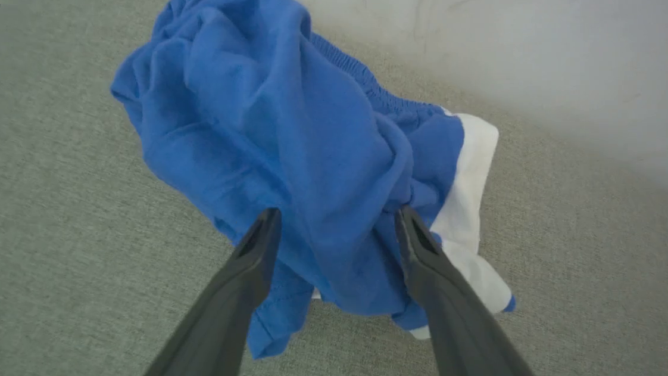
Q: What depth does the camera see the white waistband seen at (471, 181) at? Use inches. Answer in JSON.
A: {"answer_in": 6.1}
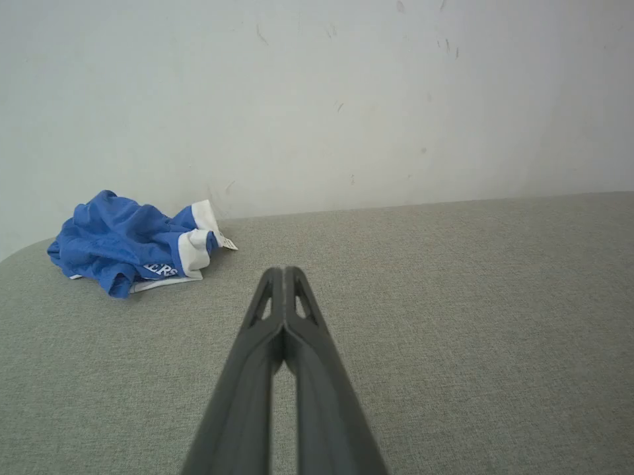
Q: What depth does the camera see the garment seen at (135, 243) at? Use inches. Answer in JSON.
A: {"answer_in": 11.8}
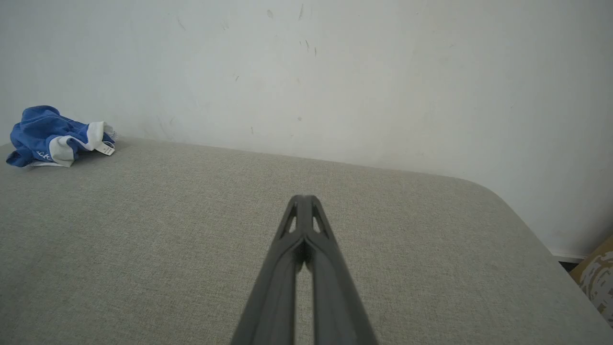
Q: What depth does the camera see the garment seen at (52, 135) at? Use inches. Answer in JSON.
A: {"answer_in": 14.9}
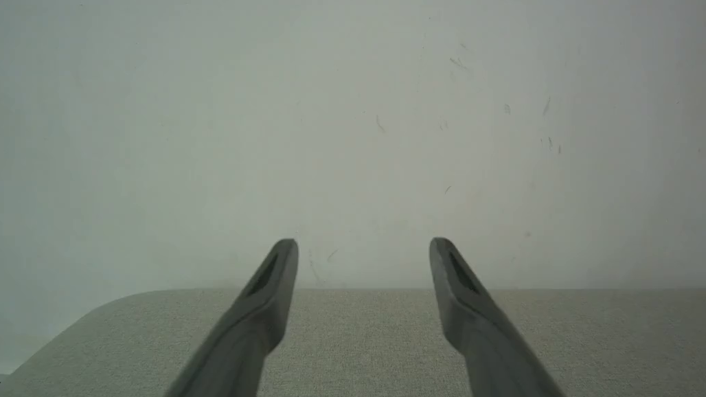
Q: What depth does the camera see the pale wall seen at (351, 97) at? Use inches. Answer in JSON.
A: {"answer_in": 20.7}
